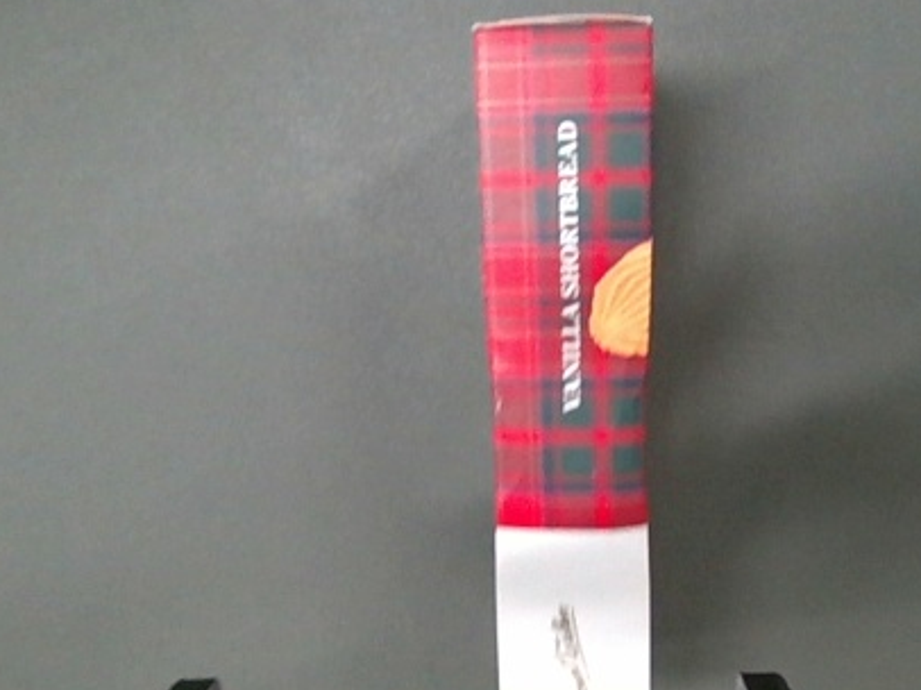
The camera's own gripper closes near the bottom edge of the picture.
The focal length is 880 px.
(1) how far is the slim plaid-red carton seen at column 572, row 366 off the gripper centerline, left or right?
1. right 2.0 centimetres
2. left 2.0 centimetres
Solution: 1.
(2) Which way, up or down in its own camera frame, should the end effector shift to point directly at the slim plaid-red carton seen at column 572, row 366?
1. down
2. up
Solution: 2.
(3) Ignoring left-right and up-down, how far ahead of the fingers along the gripper's pointing direction is the slim plaid-red carton seen at column 572, row 366?
1. 10.4 centimetres
2. 5.6 centimetres
3. 3.1 centimetres
4. 1.7 centimetres
Solution: 2.
